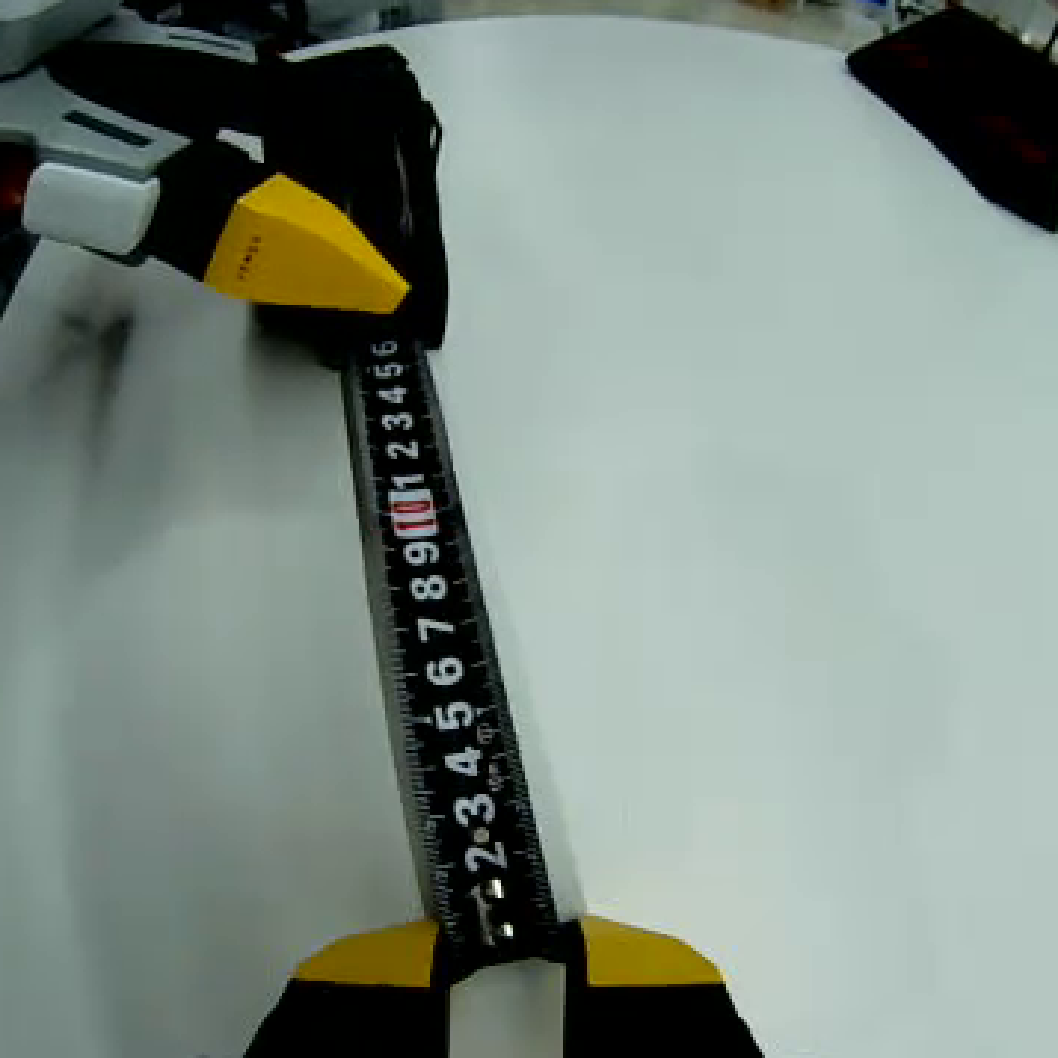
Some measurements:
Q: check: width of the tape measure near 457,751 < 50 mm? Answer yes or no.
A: Yes
